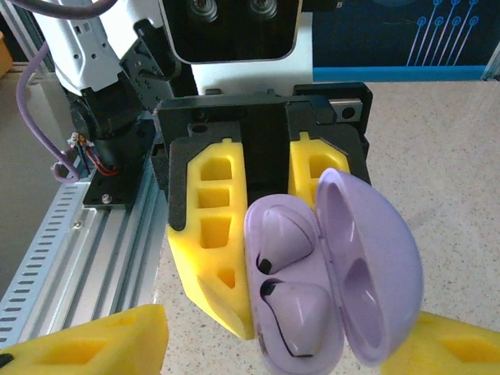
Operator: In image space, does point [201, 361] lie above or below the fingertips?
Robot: below
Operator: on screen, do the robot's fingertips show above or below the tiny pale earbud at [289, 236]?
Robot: below
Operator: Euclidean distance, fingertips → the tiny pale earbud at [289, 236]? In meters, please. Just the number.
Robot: 0.03
